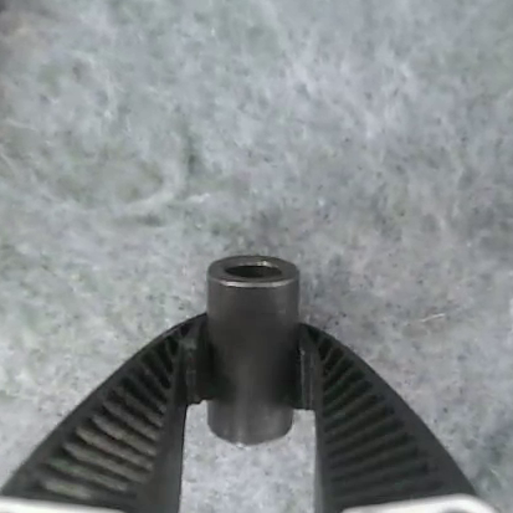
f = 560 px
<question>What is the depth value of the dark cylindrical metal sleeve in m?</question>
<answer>From where the picture was taken, the dark cylindrical metal sleeve is about 0.109 m away.</answer>
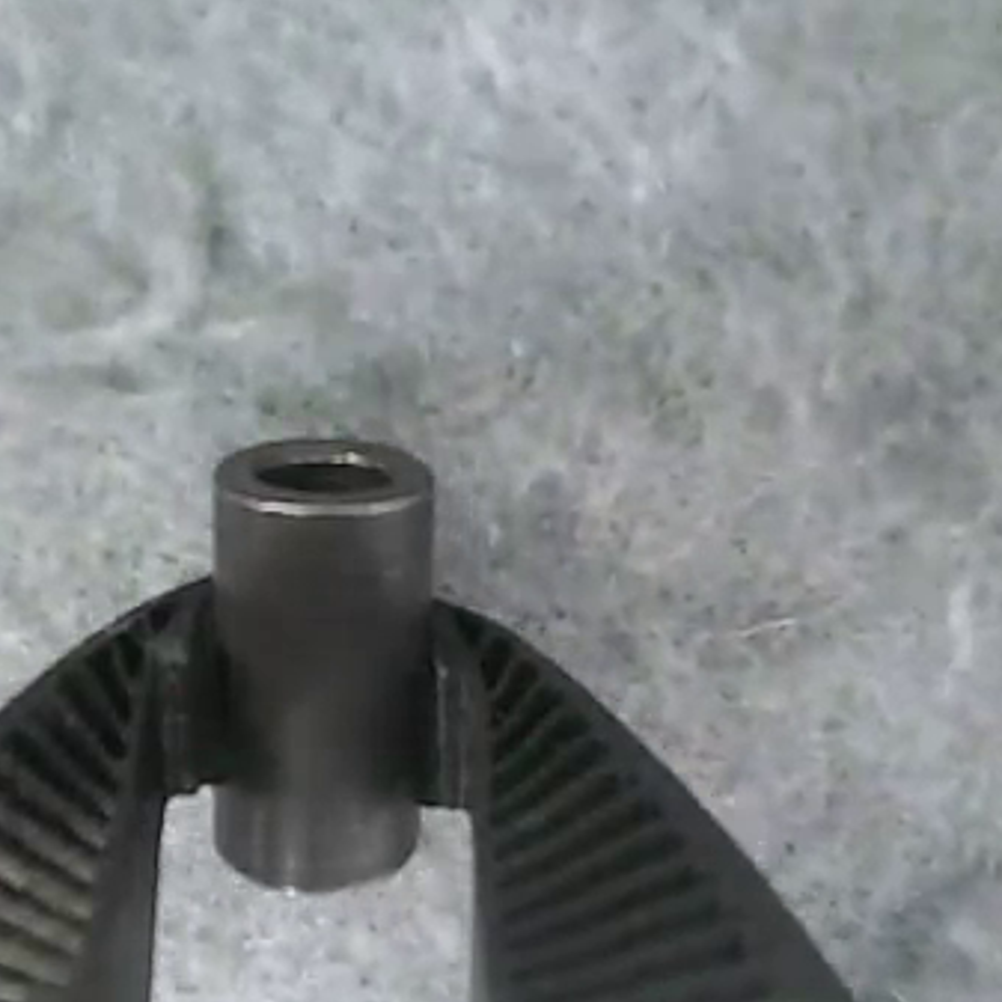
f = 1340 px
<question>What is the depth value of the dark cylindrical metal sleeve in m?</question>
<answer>From where the picture was taken, the dark cylindrical metal sleeve is about 0.109 m away.</answer>
